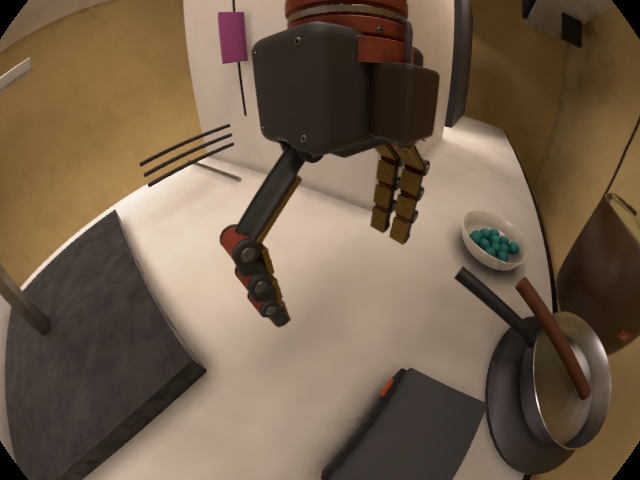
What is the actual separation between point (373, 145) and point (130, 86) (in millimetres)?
3675

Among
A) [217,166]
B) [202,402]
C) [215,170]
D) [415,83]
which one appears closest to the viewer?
[415,83]

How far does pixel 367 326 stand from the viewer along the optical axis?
32.6 centimetres

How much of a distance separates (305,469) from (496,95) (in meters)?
3.554

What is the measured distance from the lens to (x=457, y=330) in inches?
11.90

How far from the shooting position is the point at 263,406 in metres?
0.237

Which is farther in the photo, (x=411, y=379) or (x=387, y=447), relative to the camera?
(x=411, y=379)

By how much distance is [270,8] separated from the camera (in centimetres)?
33.8

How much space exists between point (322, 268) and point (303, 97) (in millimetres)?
360

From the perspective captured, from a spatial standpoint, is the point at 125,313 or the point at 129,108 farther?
the point at 129,108

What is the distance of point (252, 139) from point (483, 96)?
3.111 metres

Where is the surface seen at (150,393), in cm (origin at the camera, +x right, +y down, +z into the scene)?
(-22.1, 20.0, 19.0)

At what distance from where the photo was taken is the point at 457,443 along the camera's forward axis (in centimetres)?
13.7

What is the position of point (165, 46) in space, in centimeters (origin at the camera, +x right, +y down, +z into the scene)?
(-218.8, -274.0, 184.0)

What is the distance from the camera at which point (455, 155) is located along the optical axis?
2.895 ft

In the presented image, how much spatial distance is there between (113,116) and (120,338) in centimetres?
340.1

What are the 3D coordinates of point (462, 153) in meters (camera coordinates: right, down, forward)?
(0.703, -0.427, 0.915)

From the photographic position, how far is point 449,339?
0.961 feet

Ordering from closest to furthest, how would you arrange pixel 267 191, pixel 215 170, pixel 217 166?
pixel 267 191 → pixel 215 170 → pixel 217 166

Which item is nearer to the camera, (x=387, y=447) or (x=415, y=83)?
(x=415, y=83)

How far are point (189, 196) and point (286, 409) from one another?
2.219ft

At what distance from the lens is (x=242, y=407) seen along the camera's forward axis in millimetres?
234

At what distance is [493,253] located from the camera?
1.240ft
